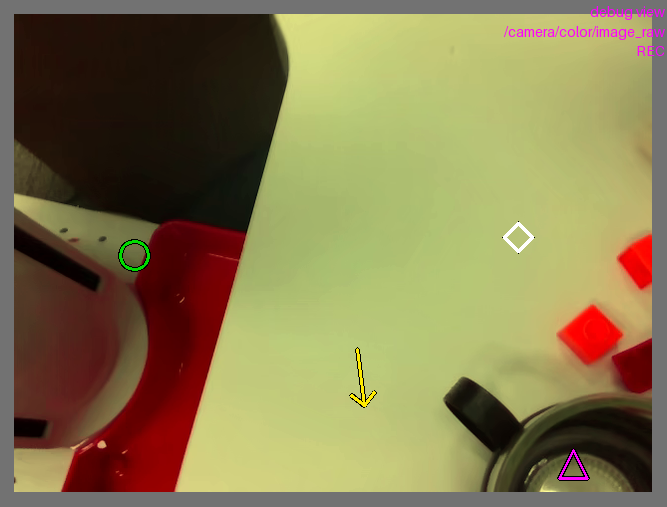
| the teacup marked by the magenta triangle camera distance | 213 mm. |
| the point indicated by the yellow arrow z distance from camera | 228 mm. |
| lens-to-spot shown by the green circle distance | 828 mm. |
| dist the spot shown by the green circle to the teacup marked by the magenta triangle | 717 mm. |
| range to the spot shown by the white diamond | 243 mm. |
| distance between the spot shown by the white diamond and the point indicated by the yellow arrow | 91 mm. |
